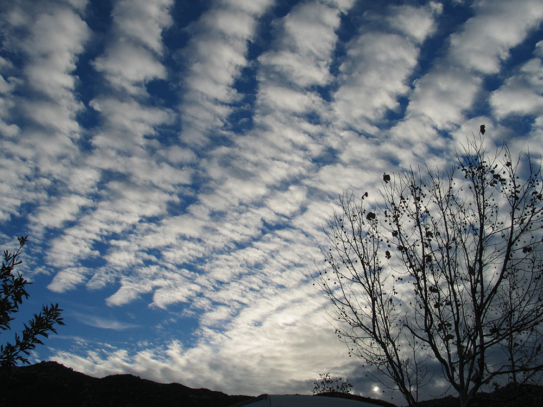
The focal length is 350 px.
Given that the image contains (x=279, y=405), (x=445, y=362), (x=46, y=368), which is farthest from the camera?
(x=46, y=368)

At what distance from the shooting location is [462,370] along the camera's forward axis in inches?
397

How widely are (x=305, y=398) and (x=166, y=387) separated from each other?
20.3 m

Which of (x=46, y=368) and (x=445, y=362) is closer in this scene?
(x=445, y=362)

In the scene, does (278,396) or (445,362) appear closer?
(278,396)

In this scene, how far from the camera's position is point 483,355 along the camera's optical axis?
9828 mm

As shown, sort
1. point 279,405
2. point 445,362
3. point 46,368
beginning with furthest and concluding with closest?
point 46,368 → point 445,362 → point 279,405

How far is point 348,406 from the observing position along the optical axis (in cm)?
844

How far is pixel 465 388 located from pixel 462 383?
13cm

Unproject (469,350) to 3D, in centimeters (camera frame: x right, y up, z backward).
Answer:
(570, -425, -1014)

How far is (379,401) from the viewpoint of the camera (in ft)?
83.5

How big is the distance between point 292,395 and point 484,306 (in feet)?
19.7

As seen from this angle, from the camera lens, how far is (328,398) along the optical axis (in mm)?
8695

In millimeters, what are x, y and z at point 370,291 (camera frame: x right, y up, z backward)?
(3393, -3021, -12047)

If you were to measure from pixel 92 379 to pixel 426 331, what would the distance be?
22.4 metres

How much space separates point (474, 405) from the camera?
32.8ft

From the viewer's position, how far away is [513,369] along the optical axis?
33.4 feet

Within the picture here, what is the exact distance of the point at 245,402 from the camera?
28.0 ft

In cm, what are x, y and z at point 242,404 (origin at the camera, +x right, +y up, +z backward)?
(-71, -491, -861)

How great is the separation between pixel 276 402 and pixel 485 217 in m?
8.02

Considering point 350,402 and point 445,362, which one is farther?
point 445,362

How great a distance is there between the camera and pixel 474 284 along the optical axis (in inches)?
407

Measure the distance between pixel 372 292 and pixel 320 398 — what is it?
4.52 meters
